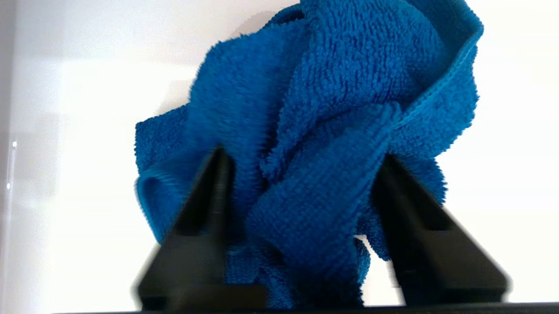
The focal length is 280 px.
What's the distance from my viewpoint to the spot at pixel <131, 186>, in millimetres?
Somewhere near 154 mm.

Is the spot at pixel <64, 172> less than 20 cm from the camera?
Yes

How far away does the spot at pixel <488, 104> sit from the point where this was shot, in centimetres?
It's 17 cm away.

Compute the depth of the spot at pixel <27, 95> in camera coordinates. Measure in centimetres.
Maybe 15 cm.

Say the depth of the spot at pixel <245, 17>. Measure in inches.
Estimated at 6 in.

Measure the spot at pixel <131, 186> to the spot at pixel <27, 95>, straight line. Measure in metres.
It comes to 0.07 m.

